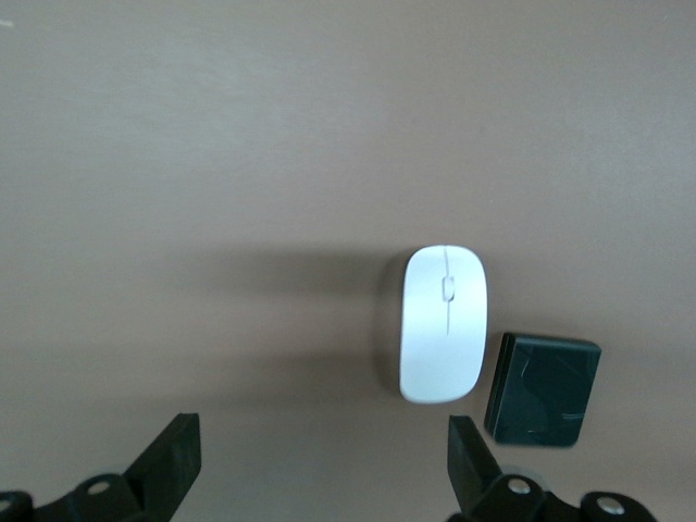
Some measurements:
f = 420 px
To face the mouse at 446,296 head-on, the hand should translate 7.3 cm right and 3.2 cm up.
Ignoring sideways offset, the mouse at 446,296 is ahead of the fingertips along the tool axis by 11.7 cm.
